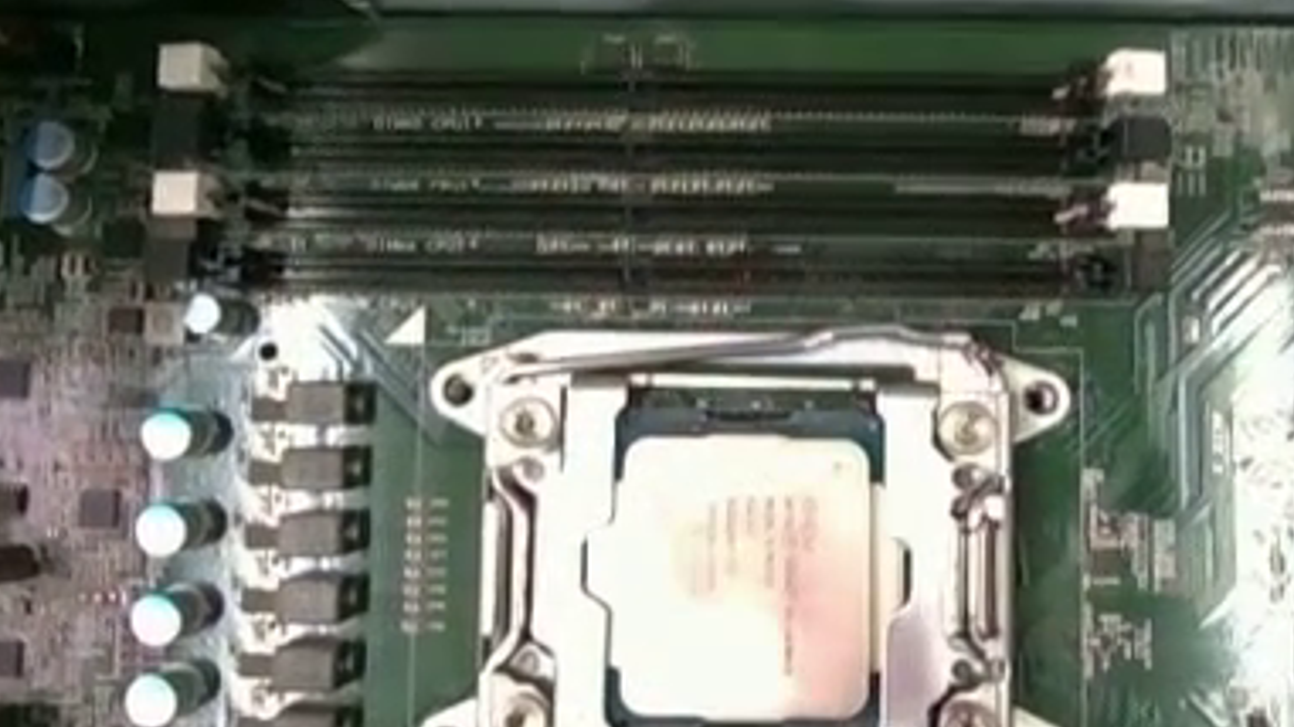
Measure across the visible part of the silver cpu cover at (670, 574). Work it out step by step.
True span ≈ 8.2 cm
Opposite edges: (485, 576), (1008, 572)
Span in pixels = √((1008 − 485)² + (576 − 572)²) = 523 px
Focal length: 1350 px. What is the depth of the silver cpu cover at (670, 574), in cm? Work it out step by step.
Distance from the camera = focal length × true span ÷ span in pixels = 1350 × 8.2 ÷ 523 = 21.2 cm
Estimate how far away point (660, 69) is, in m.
0.22
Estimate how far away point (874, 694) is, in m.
0.21
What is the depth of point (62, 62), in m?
0.23
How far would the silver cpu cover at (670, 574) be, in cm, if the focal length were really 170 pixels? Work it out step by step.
Distance from the camera = focal length × true span ÷ span in pixels = 170 × 8.2 ÷ 523 = 2.7 cm
